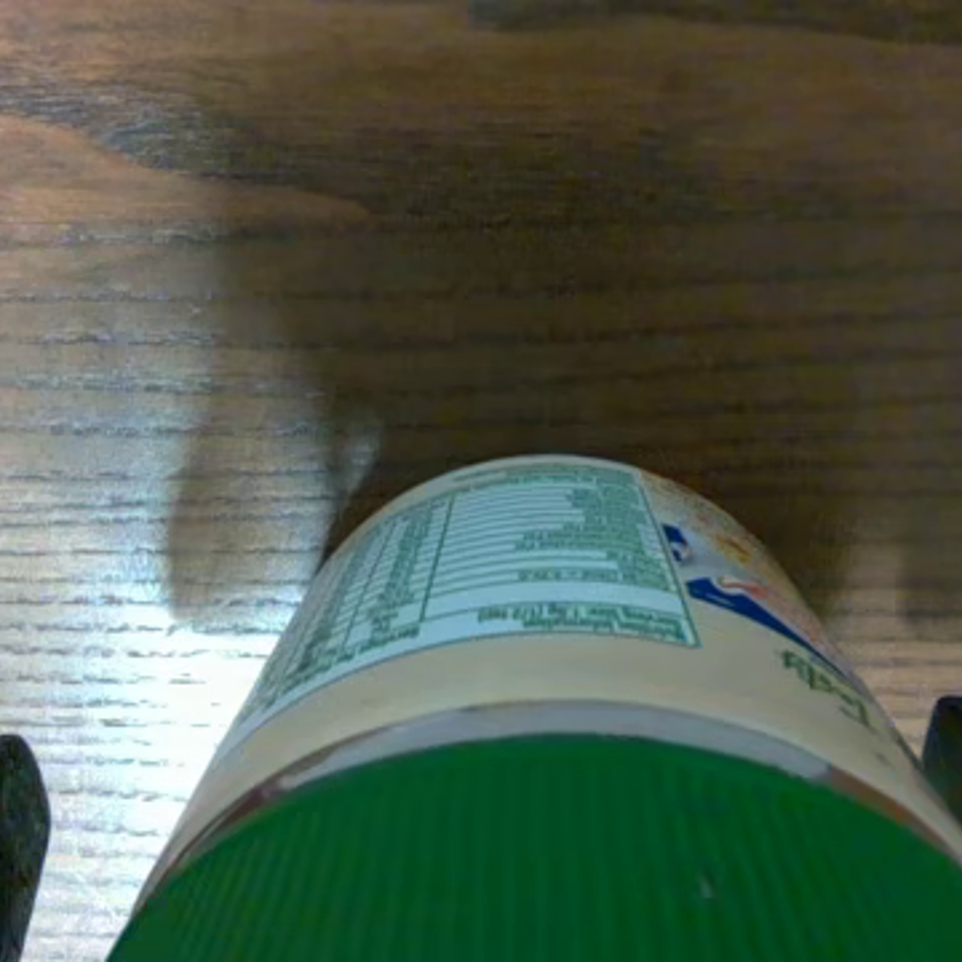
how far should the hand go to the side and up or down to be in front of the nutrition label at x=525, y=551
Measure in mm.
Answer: Right: 6 mm / up: 31 mm
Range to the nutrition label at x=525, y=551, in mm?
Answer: 82 mm
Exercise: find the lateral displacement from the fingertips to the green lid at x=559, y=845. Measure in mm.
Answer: Right: 6 mm
